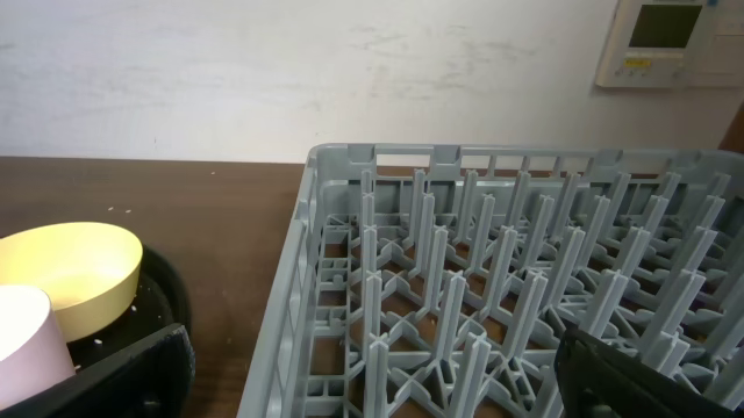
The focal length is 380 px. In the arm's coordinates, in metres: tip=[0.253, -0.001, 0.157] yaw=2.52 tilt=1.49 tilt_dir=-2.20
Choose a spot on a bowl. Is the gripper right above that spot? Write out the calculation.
Bowl: pixel (70, 273)
Going straight down, the gripper lands: below the picture
Offset right in the picture ≈ -0.274 m
Offset up in the picture ≈ 0.205 m
Picture right, in the arm's axes = (cos(yaw), sin(yaw)) = (cos(2.52), sin(2.52)) = (-0.813, 0.582)
Picture up, in the arm's axes = (-sin(yaw), cos(yaw)) = (-0.582, -0.813)
Move = offset right * picture right + offset up * picture up = -0.274 * (-0.813, 0.582) + 0.205 * (-0.582, -0.813) = (0.103, -0.326) m
New position = tip + move = (0.253, -0.001) + (0.103, -0.326) = (0.356, -0.327) m
Distance to move = sqrt(0.103^2 + (-0.326)^2) = 0.342 m
Lined up (within 0.02 m)? 0.342 >= 0.02, so no
